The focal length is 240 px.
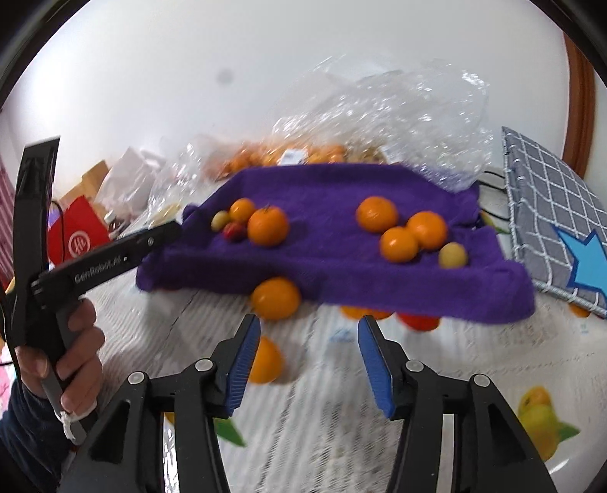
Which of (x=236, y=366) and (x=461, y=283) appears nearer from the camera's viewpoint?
(x=236, y=366)

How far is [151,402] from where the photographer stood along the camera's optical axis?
56 mm

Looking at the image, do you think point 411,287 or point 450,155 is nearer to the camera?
point 411,287

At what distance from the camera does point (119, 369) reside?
15.0 centimetres

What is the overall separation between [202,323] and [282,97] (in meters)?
0.45

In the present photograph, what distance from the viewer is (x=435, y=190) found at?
0.874 ft

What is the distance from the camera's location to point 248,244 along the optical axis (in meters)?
0.26

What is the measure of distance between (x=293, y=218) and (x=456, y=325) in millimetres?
210

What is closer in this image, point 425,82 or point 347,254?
point 347,254

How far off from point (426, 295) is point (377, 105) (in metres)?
0.34

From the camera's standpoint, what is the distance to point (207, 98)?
1.529ft

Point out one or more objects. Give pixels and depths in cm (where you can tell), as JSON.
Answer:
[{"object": "towel", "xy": [335, 244], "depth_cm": 23.5}, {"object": "tablecloth", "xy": [343, 421], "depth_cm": 11.3}, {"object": "blue star", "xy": [592, 263]}]

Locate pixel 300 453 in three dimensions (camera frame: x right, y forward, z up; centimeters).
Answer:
(-0.3, 9.9, -12.0)

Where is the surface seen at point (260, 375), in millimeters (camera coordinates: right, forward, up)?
(-26, 128, -78)

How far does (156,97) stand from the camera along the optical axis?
477 millimetres

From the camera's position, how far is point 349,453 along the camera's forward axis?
9.5 cm

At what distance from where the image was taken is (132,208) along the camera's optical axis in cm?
53.2

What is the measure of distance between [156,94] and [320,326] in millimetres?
721
